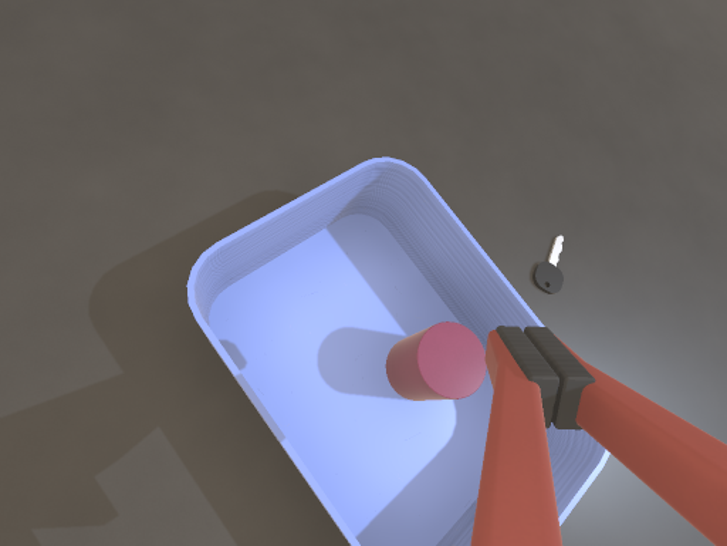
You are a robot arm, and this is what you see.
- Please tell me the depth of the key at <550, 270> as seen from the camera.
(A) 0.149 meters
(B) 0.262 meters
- B
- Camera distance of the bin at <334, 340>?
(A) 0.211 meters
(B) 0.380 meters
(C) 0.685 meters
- A
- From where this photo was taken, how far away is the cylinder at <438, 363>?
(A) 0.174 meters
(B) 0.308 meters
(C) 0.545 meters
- A
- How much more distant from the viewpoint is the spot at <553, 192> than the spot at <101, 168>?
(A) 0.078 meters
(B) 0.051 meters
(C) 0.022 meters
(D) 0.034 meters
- A
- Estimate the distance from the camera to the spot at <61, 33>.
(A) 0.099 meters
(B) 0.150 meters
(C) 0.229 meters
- C
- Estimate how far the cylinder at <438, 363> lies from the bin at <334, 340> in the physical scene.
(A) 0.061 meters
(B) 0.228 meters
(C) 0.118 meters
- A
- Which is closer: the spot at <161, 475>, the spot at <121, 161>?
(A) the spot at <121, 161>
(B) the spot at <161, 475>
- B
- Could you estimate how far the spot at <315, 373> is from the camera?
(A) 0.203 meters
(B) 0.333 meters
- A
